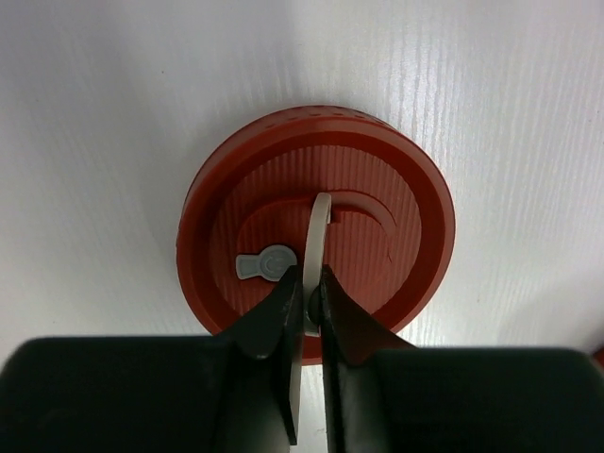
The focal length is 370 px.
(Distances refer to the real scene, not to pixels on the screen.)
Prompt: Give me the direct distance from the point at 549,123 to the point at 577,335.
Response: 14.7 cm.

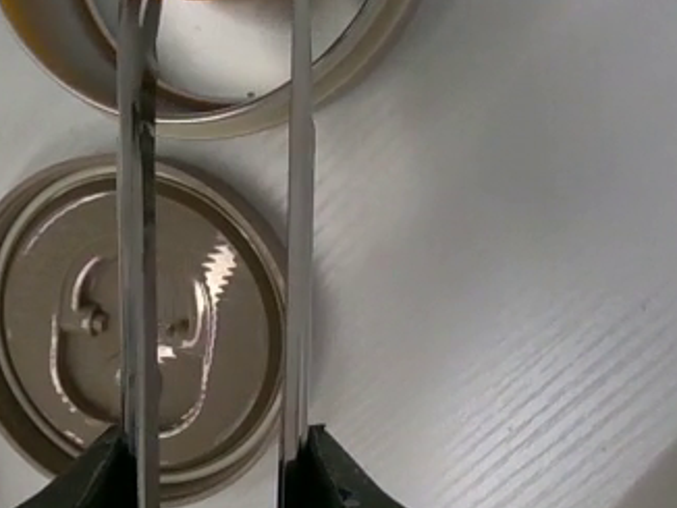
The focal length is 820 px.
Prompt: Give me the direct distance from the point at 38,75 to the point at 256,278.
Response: 9.7 cm.

